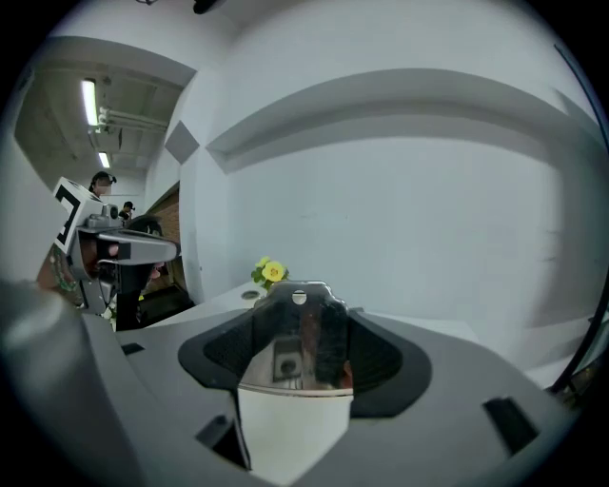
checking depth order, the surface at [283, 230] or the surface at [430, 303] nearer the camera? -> The surface at [430, 303].
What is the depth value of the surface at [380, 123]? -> 0.393 meters.
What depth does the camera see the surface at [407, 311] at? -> 0.426 meters.
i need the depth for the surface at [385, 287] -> 0.459 meters.
